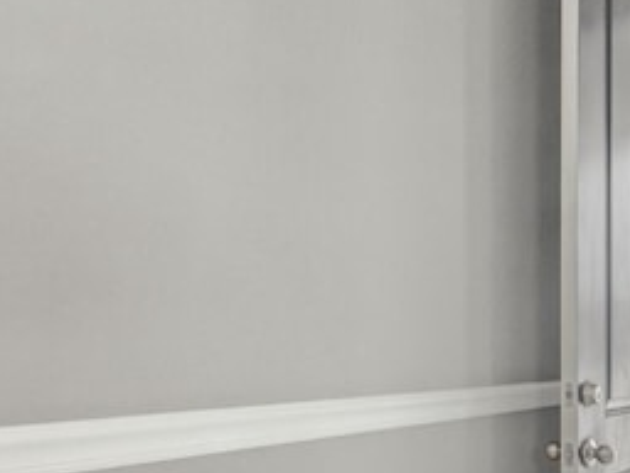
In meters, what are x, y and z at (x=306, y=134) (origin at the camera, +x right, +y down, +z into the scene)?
(0.00, -0.16, 1.31)

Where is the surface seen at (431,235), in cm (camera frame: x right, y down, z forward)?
(25, 0, 155)

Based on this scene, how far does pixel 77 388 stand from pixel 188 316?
183 millimetres

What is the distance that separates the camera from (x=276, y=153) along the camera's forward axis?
4.14 ft

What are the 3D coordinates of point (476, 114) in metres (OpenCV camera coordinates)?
(0.37, -0.27, 1.70)

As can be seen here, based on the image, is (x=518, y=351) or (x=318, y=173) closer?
(x=318, y=173)

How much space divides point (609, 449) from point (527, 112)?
0.85 m

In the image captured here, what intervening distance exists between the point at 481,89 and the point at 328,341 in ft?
2.45

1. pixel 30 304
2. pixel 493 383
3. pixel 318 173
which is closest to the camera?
pixel 30 304

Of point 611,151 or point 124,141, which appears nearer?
point 124,141

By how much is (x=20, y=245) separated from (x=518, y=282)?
1.17m

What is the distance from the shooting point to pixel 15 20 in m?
0.99

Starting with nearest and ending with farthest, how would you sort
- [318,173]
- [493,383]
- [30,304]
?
1. [30,304]
2. [318,173]
3. [493,383]

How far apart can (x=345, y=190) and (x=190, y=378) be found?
17.9 inches

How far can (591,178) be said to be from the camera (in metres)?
1.63

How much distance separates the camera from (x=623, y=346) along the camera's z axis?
1726mm

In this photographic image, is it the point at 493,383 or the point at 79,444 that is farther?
the point at 493,383

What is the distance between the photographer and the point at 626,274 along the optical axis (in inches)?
69.1

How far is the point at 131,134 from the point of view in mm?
1080

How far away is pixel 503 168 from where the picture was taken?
5.79 ft

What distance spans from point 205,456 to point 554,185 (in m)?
1.25

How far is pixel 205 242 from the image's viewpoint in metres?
1.14

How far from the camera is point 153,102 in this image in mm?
1108
